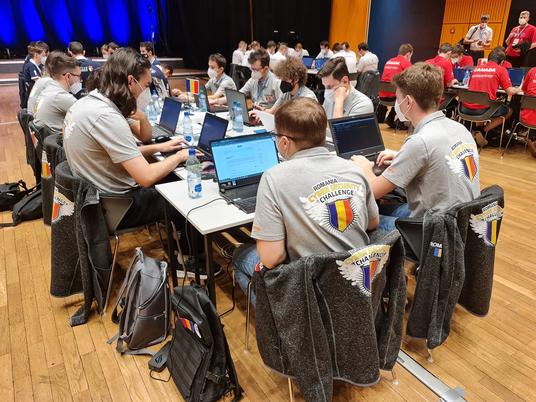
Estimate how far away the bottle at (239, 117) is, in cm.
303.7
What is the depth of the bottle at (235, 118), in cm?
302.8
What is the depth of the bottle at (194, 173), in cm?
174.8
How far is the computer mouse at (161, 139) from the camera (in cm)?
278.5
